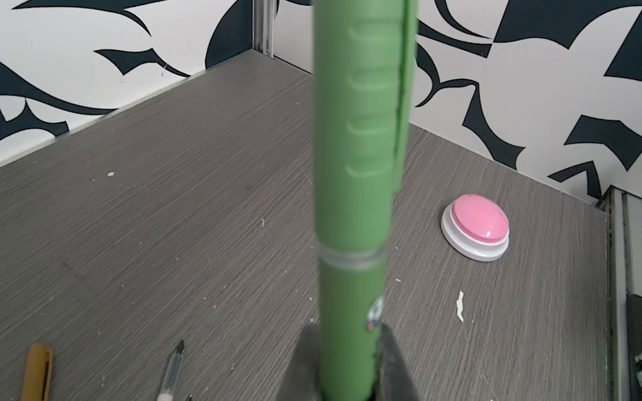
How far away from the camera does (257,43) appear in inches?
32.17

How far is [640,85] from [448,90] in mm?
278

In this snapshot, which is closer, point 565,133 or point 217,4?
point 565,133

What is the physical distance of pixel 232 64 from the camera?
732 mm

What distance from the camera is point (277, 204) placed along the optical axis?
0.503 metres

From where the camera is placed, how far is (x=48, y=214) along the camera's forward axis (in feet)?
1.504

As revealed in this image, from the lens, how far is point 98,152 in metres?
0.531

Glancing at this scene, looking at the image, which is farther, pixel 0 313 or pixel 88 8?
pixel 88 8

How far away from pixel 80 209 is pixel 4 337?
14.0 cm

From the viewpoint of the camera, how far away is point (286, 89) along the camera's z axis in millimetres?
692

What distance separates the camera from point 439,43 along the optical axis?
61.4 centimetres

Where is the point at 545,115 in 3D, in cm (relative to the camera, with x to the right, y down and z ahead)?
(37.2, -13.3, 58.5)

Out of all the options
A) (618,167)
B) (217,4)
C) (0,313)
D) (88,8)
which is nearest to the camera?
(0,313)

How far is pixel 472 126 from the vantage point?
2.183 ft

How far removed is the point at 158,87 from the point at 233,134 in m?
0.204

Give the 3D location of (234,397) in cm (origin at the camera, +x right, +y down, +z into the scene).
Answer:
(-7.2, 15.3, 35.4)

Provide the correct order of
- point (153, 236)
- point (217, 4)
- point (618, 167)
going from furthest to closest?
point (217, 4) → point (618, 167) → point (153, 236)

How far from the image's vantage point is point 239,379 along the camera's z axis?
36.4 cm

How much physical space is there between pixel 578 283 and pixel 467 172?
201 mm

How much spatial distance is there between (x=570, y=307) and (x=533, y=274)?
0.048 meters

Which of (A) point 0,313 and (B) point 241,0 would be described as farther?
(B) point 241,0

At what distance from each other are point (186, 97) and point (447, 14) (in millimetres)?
467

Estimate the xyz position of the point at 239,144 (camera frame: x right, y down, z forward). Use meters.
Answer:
(-0.124, -0.084, 0.575)
